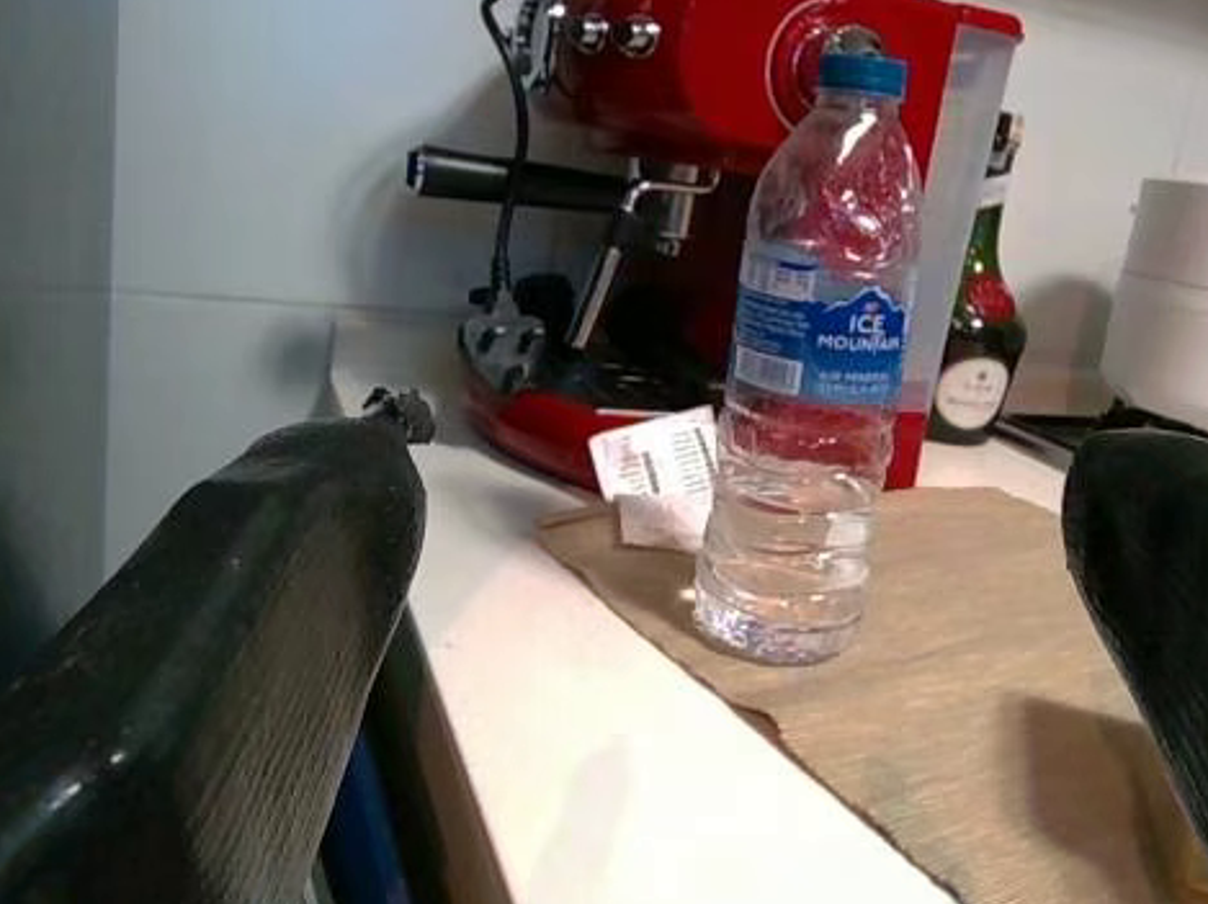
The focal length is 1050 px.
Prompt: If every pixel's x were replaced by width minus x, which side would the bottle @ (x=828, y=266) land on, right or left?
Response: Left

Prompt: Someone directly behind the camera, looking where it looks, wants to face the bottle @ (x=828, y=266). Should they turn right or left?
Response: Right

